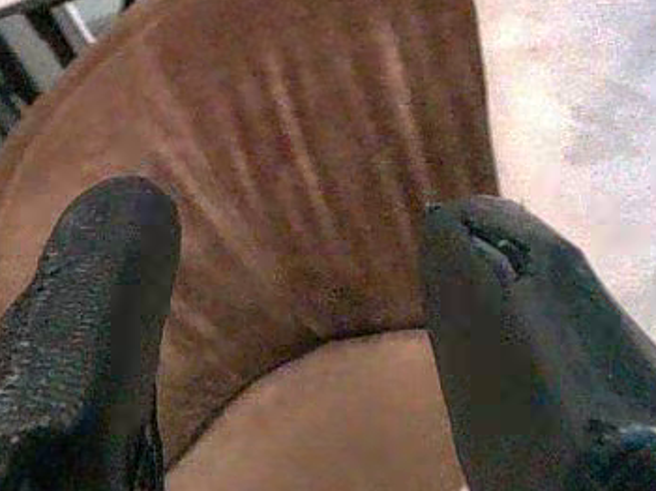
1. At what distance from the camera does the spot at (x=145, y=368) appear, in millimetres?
75
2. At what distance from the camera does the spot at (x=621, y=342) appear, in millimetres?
70
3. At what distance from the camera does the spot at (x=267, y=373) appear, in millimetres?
735
